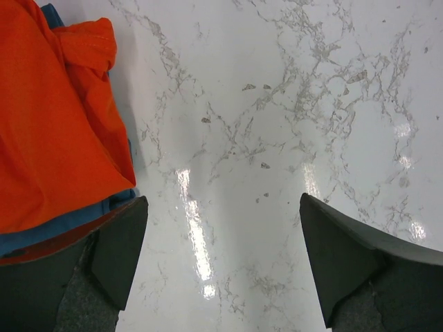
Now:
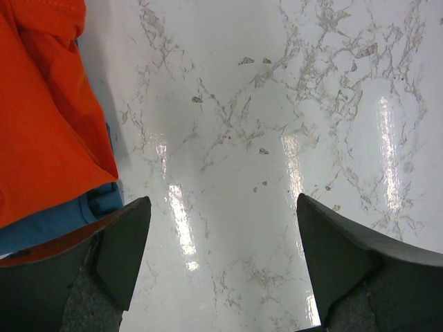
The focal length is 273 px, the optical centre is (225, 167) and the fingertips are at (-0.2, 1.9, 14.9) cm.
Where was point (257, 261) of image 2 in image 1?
[260, 268]
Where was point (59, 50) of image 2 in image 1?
[94, 80]
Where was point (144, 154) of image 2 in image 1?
[159, 167]
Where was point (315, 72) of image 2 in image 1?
[310, 96]
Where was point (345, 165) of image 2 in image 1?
[341, 179]
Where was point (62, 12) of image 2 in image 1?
[98, 51]
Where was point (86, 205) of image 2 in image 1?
[108, 209]
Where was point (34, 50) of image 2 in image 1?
[75, 80]
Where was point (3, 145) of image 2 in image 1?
[44, 152]
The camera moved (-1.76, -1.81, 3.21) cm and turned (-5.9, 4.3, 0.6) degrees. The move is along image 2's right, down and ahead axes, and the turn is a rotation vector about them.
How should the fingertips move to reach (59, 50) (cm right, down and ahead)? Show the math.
In image 1: (94, 80)
Lens distortion: small
Corrected for the turn = (94, 80) rotated by (5.9, -4.3, -0.6) degrees = (61, 45)
Disparity in y = 45 − 50 = -5 px, too small to triangulate
Depth by eye ≈ 19.5 cm
Right of the camera ≈ -12.0 cm
Down from the camera ≈ -8.5 cm
Offset = (right, down, depth) − fingertips = (-12.0, -8.5, 19.5) − (-0.2, 1.9, 14.9) = (-11.8, -10.4, 4.6) cm
If I closed now, would that point be between the fingertips? no
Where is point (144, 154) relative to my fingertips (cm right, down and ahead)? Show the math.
In image 1: (159, 167)
Lens distortion: small
Corrected for the turn = (159, 167) rotated by (5.9, -4.3, -0.6) degrees = (136, 139)
Disparity in y = 139 − 154 = -15 px
Pixels from centre = 139 − 167 = -28 px
Depth = (focal length × move down − pixels from centre × move ahead) ÷ disparity = (273 × (-1.81) − (-28) × 3.21) ÷ (-15) = (-494.13 − (-89.88)) ÷ (-15) = -404.25 ÷ (-15) = 26.9 cm
Right of the camera = (x − centre x) × depth ÷ focal length = (144 − 225) × 26.9 ÷ 273 = -8.0 cm
Down from the camera = (y − centre y) × depth ÷ focal length = (154 − 167) × 26.9 ÷ 273 = -1.3 cm
Offset = (right, down, depth) − fingertips = (-8.0, -1.3, 26.9) − (-0.2, 1.9, 14.9) = (-7.8, -3.2, 12.0) cm
If I closed now, would that point be between the fingertips? no
